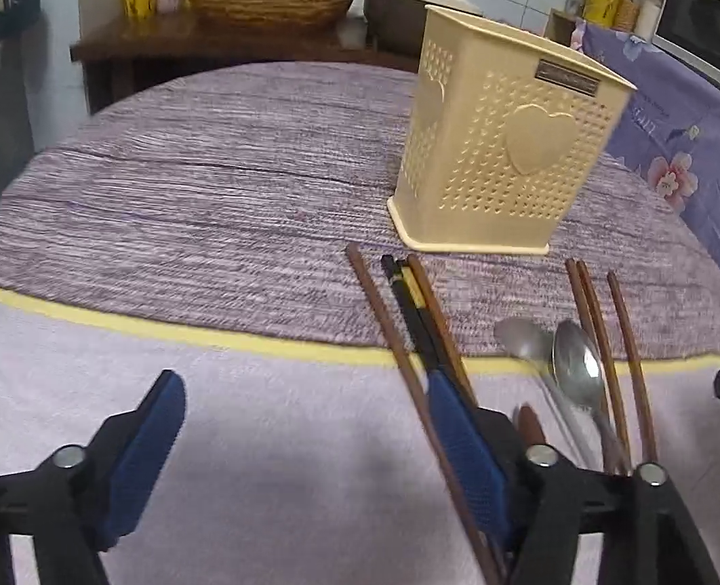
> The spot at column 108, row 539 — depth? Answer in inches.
Its depth is about 2.2in.
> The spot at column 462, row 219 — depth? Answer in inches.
Its depth is about 10.9in.
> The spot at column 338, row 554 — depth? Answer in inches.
Its depth is about 5.7in.
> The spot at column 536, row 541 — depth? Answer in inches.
Its depth is about 2.2in.
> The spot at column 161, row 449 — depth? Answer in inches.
Its depth is about 3.4in.
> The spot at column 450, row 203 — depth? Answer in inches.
Its depth is about 10.4in.
